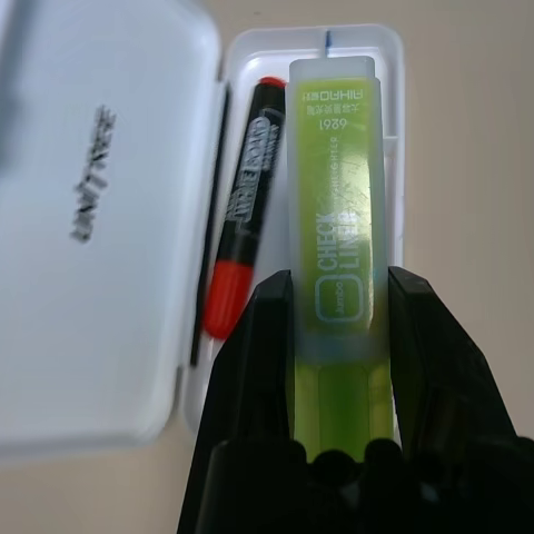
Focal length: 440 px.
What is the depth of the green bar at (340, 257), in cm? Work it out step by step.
Physical size ~ 2.4 cm
Endpoints: (292, 259), (386, 257)
Size in the image = sqrt((386 - 292)**2 + (259 - 257)**2) = 94 px
Depth = focal length * physical size / size in the image = 440 * 2.4 / 94 = 11.2 cm
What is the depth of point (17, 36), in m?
0.143
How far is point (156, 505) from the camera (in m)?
0.179
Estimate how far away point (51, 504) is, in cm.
18.3
